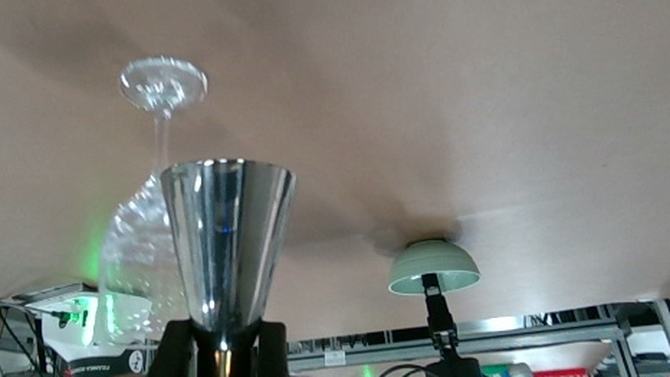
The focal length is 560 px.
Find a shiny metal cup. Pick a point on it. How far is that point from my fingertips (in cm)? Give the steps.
Where the fingertips would meet: pixel (224, 375), depth ≈ 16.4 cm
Shiny metal cup: pixel (227, 205), depth ≈ 14.1 cm
Ahead = object depth - fingertip depth = 14.1 - 16.4 = -2.3 cm
Right of the fingertips ≈ 0.2 cm
Down from the fingertips ≈ -5.2 cm
Total distance = √(ahead² + right² + down²) = √((-2.3)² + 0.2² + (-5.2)²) = 5.7 cm
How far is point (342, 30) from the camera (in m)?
0.40
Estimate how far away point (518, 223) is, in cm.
78.0
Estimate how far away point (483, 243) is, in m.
0.85
